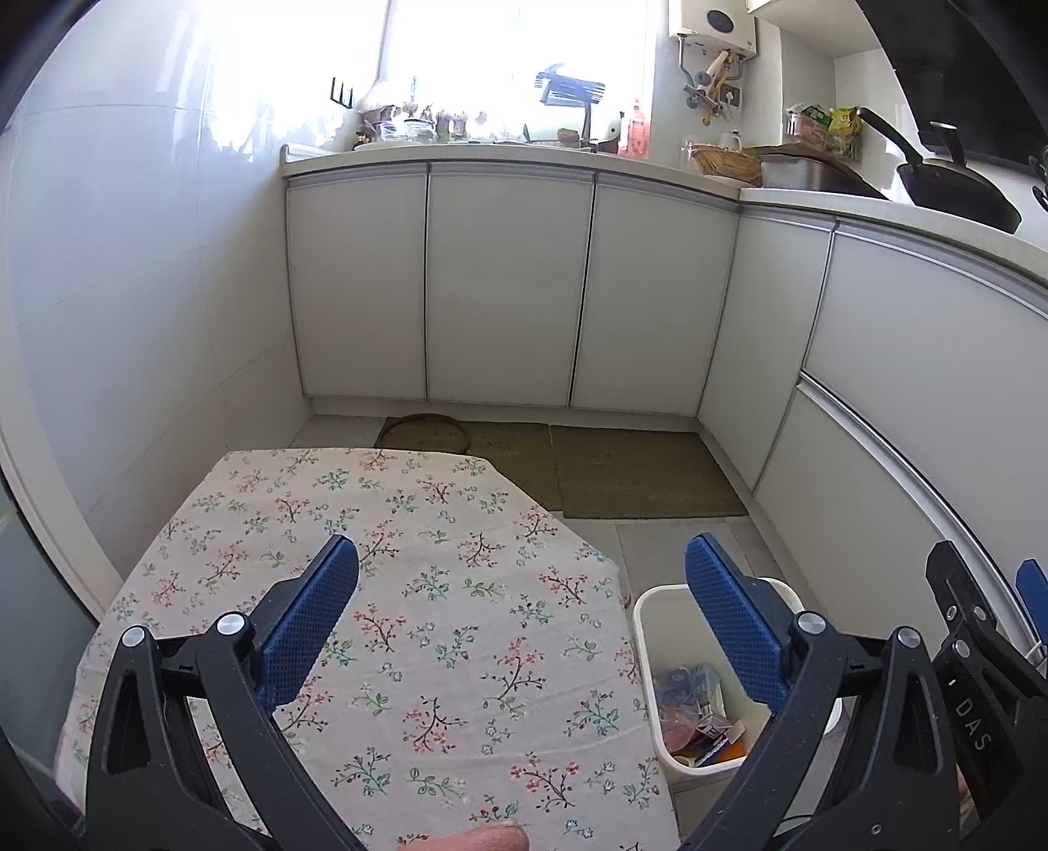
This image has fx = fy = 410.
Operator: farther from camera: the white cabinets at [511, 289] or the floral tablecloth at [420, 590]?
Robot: the white cabinets
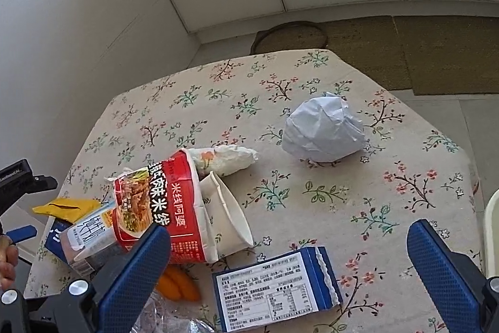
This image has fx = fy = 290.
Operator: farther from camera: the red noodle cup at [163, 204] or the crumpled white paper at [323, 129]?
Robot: the crumpled white paper
